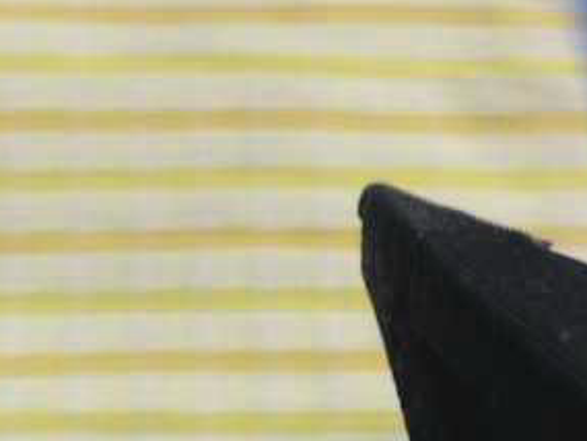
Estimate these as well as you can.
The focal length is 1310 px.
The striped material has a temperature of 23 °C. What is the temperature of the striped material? 23 °C
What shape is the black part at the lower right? It is a wedge that tapers to a blunt, rounded tip.
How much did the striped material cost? Can't tell from the photo.
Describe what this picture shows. A dark, pointed gripper tip reaches in from the lower right in front of a pale surface with yellow and orange stripes.
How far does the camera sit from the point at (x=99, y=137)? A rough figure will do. 283 mm
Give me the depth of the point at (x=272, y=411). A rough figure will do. 278 mm
